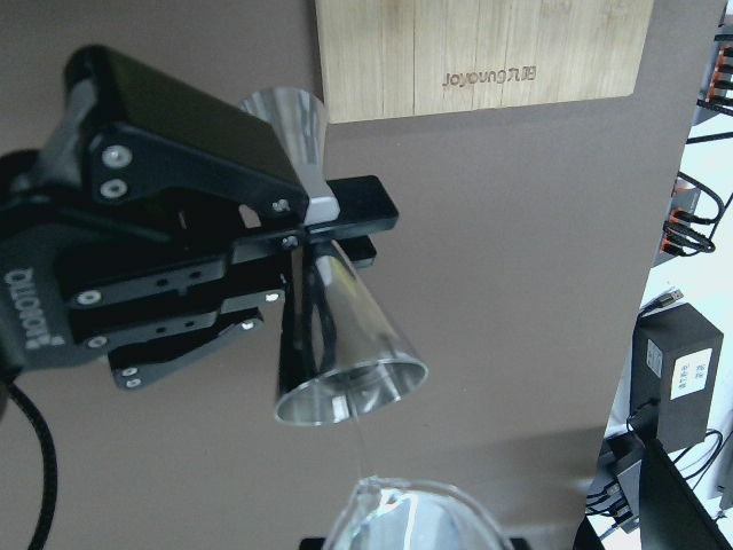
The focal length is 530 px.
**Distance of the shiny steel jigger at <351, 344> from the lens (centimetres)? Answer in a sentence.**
From where the picture was taken, the shiny steel jigger at <351, 344> is about 14.8 centimetres away.

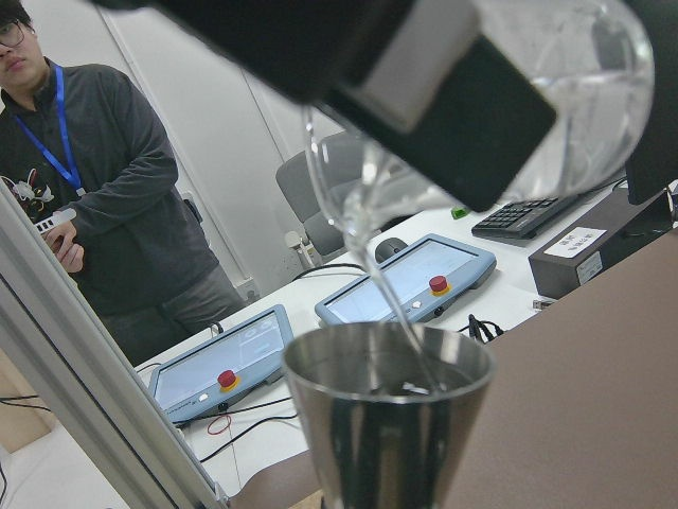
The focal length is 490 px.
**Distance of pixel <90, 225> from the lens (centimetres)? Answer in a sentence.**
From where the picture was taken, pixel <90, 225> is about 116.6 centimetres away.

